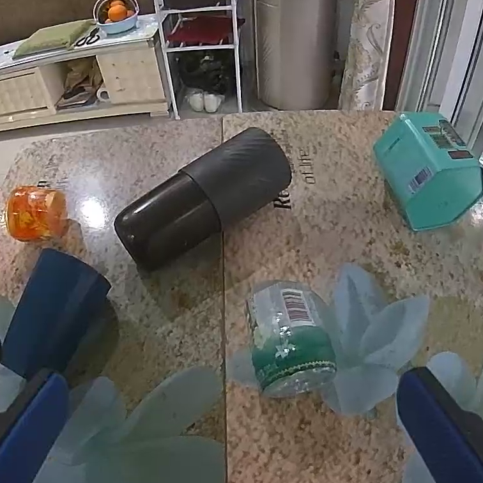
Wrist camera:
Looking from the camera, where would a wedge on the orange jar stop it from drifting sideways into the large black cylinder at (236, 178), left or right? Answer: right
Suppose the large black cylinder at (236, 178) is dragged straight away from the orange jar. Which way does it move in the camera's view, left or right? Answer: right
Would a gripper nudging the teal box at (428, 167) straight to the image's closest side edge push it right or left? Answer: right
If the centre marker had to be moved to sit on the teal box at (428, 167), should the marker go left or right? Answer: right
